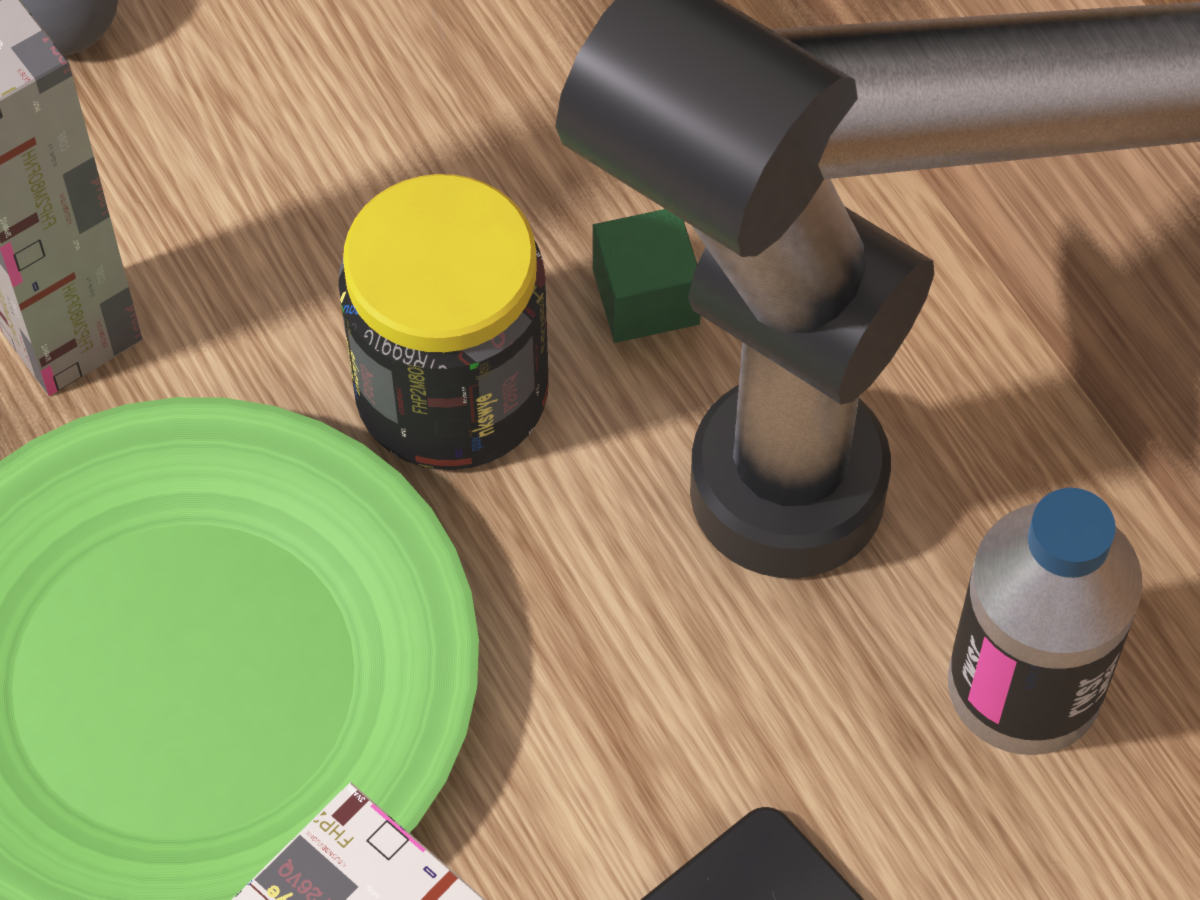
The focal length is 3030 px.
Q1. the camera and the plate located at (214, 647) more than 20 inches apart?
A1. Yes

Q2. So how far is the bottle located at (1044, 623) from the block located at (644, 274)?
A2. 9.8 inches

Q3. How far away does pixel (804, 431) sit from the point where this was shot?
A3. 45.6 inches

Q4. quick q: the block located at (644, 274) under 90 inches from the cam?
A4. Yes

Q5. From the camera, how far is the bottle located at (1044, 623)?
A5. 43.6 inches

